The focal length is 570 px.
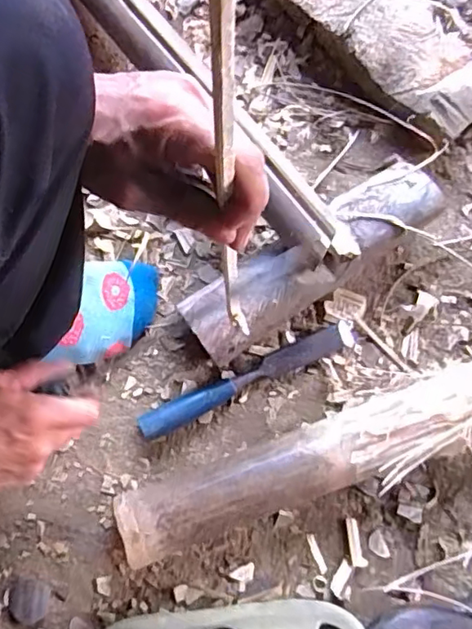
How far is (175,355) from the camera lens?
0.587 m

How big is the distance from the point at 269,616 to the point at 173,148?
0.443 metres

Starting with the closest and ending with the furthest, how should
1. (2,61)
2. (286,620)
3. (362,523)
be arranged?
(2,61)
(286,620)
(362,523)

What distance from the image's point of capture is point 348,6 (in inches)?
23.43

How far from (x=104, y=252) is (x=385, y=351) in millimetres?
308

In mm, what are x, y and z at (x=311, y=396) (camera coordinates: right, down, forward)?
(74, 80, 598)

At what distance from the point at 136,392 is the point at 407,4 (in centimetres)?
50.0

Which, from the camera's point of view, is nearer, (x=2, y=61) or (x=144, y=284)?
(x=2, y=61)

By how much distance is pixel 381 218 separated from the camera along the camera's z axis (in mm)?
557

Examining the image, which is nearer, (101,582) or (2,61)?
(2,61)

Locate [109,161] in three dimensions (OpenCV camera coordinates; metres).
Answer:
(-0.064, -0.077, 0.276)

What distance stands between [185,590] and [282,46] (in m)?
0.570

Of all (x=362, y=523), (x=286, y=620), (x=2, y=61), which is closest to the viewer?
(x=2, y=61)

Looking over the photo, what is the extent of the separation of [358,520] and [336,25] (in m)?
0.502

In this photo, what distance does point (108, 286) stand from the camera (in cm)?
55.8

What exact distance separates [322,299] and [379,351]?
7.8cm

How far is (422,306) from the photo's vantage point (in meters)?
0.600

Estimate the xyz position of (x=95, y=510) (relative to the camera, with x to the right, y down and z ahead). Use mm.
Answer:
(-138, 189, 563)

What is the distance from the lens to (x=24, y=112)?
6.96 inches

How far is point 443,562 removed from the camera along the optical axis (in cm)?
59.4

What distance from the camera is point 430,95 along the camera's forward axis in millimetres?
593

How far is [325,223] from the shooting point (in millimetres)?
525

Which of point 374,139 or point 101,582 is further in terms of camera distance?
point 374,139
